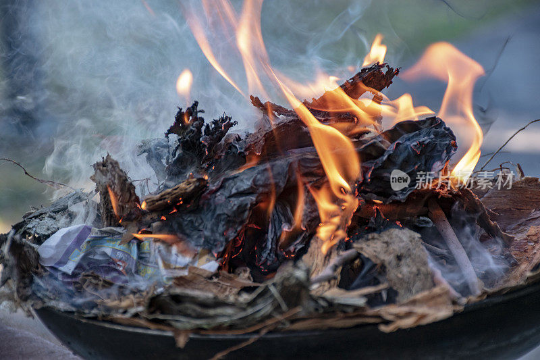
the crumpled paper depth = 304 millimetres
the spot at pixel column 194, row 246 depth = 300 millimetres
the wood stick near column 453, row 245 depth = 316 millimetres
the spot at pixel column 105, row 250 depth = 309 millimetres
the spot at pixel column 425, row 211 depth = 334 millimetres
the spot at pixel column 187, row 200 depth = 307 millimetres
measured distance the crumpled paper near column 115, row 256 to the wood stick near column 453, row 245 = 224 millimetres
